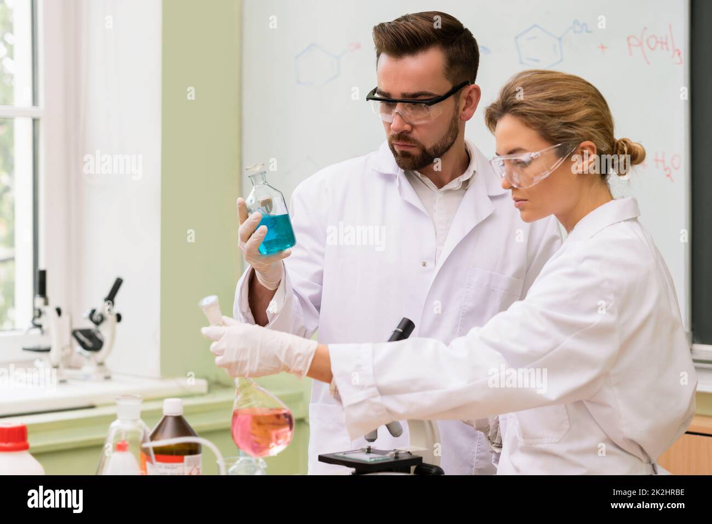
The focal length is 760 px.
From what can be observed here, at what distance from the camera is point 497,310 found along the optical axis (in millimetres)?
1887

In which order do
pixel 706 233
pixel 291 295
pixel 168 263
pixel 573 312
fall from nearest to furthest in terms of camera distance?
pixel 573 312
pixel 291 295
pixel 706 233
pixel 168 263

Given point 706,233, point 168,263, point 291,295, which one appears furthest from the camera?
point 168,263

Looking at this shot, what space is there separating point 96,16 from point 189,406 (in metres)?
1.56

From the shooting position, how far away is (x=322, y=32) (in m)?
2.88

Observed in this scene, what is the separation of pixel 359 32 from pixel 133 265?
1.23 metres

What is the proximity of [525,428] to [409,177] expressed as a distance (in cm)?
83

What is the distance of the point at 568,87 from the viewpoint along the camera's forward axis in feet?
4.72

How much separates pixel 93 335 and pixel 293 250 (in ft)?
3.86

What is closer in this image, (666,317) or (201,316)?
(666,317)

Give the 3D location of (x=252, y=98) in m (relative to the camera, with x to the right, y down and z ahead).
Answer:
(-0.42, -0.66, 3.07)

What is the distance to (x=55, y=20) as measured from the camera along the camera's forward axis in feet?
9.80

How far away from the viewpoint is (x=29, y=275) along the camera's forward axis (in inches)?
120

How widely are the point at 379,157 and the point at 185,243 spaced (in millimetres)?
1132

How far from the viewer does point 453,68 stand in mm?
1896

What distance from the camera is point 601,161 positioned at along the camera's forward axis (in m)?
1.45

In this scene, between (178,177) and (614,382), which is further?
(178,177)

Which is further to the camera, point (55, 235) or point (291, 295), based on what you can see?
point (55, 235)

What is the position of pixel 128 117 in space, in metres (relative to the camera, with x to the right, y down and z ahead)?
(-0.87, -0.55, 2.91)

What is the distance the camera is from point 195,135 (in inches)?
115

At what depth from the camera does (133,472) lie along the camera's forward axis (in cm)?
121

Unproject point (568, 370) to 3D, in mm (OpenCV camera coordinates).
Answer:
(362, 185, 1290)

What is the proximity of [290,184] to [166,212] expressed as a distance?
1.60ft
